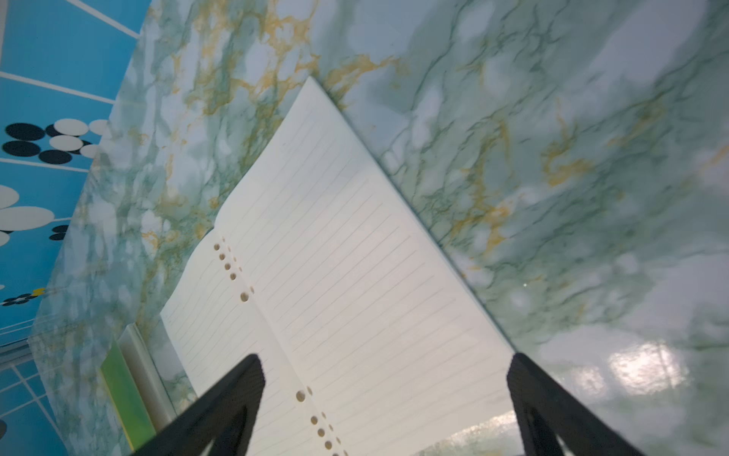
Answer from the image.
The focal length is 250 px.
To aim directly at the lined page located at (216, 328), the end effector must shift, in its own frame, down.
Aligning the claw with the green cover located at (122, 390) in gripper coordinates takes 32cm left and 23cm down.
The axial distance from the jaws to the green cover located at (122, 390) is 14cm.
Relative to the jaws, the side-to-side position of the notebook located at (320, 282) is 4cm left.
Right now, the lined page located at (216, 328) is 20cm from the gripper tips.
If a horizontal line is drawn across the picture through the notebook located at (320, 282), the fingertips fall below it.
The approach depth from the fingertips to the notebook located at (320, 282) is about 8cm.
